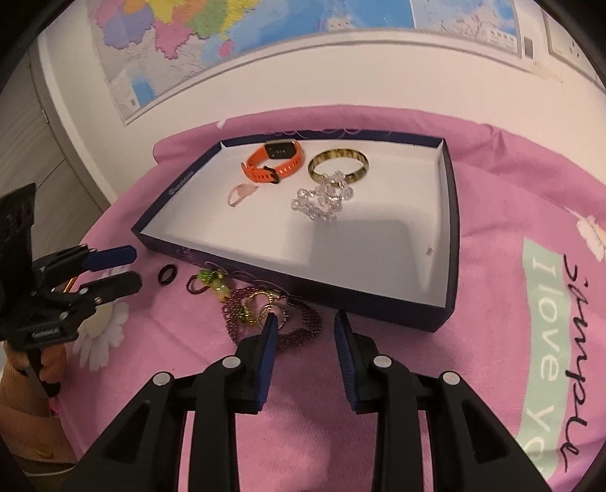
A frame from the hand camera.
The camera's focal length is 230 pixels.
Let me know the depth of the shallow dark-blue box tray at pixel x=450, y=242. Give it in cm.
12.6 cm.
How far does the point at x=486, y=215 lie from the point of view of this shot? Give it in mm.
Looks like 151 mm.
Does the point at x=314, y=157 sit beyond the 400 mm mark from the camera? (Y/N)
N.
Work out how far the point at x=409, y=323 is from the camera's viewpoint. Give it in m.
Roughly 0.115 m.
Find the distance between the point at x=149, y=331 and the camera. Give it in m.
Maybe 0.157 m.
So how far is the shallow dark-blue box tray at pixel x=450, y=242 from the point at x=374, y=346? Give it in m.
Around 0.087 m, point to point.
